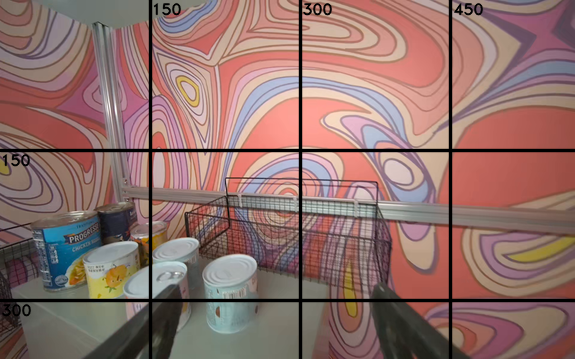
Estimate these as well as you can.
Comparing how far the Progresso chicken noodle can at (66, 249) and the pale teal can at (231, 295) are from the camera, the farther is the Progresso chicken noodle can.
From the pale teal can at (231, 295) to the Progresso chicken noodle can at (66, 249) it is 31.8 cm.
